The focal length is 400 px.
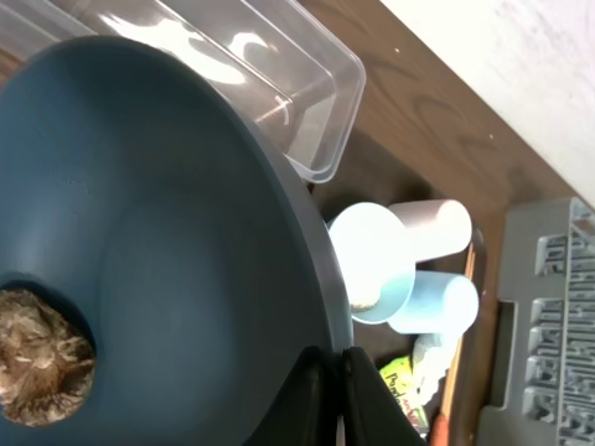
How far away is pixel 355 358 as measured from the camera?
0.08 m

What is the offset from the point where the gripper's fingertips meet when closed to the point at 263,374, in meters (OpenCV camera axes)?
(-0.018, 0.012, 0.027)

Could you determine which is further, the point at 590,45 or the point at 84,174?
the point at 590,45

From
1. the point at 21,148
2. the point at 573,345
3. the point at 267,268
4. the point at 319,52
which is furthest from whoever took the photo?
the point at 573,345

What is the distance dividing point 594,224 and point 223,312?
0.66 m

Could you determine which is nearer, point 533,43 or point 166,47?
point 166,47

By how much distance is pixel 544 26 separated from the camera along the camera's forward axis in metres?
0.49

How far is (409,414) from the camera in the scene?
43.6 cm

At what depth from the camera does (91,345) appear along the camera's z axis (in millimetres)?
164

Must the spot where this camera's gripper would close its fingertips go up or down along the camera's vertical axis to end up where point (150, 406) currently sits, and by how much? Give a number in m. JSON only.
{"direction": "down", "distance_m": 0.032}

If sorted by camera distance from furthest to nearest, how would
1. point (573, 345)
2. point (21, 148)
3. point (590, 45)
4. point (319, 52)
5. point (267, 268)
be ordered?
point (573, 345)
point (590, 45)
point (319, 52)
point (21, 148)
point (267, 268)

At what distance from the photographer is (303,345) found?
0.366ft

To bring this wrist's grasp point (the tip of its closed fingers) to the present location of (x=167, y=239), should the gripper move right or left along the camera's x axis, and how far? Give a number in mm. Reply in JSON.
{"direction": "left", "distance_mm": 52}

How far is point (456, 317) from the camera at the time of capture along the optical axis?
394 millimetres

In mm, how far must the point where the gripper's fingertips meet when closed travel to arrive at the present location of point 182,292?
66

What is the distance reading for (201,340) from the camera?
13.7 cm

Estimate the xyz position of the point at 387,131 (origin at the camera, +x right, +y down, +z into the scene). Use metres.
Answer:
(0.115, -0.116, 0.504)

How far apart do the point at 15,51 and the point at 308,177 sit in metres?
0.23

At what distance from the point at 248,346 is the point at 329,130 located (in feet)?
0.86

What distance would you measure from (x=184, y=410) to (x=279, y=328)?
5.2cm

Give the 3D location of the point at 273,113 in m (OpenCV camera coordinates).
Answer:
(-0.024, -0.112, 0.416)

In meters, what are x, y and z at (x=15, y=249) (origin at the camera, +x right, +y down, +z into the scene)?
(-0.107, 0.010, 0.163)

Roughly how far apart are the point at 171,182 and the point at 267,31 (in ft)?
0.89

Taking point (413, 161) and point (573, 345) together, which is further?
point (573, 345)

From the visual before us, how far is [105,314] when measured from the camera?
6.27 inches

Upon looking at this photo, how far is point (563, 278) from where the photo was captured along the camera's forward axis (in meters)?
0.51

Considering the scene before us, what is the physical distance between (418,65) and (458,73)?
0.09m
